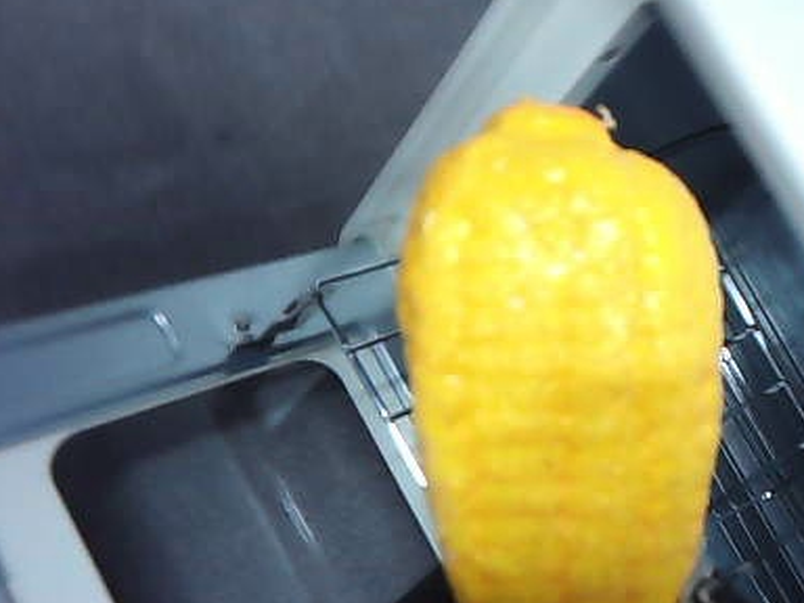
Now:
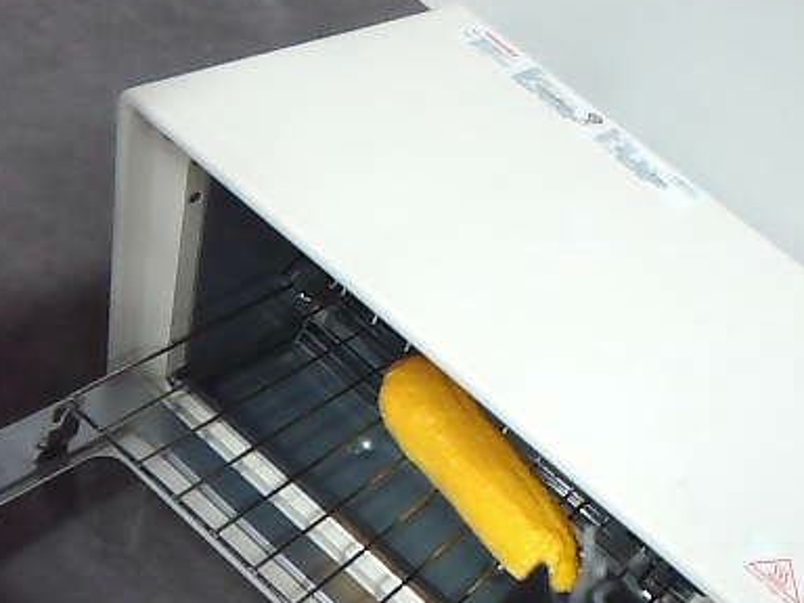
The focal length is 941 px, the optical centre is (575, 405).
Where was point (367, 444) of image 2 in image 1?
hidden
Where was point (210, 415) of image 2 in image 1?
hidden
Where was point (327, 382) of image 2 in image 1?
hidden
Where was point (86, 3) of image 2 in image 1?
out of view
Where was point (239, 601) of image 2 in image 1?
out of view
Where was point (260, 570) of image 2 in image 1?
hidden
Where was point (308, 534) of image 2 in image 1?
hidden
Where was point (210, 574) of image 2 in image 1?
[392, 555]
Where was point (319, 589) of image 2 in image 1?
out of view
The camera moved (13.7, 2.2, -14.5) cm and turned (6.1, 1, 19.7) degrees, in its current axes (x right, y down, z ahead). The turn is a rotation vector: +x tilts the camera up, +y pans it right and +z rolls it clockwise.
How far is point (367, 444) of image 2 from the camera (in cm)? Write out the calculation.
Match in image 1: hidden, so can't triangulate
Estimated depth: about 51.9 cm
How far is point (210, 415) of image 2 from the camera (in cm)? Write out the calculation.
Match in image 1: hidden, so can't triangulate
Estimated depth: about 45.8 cm
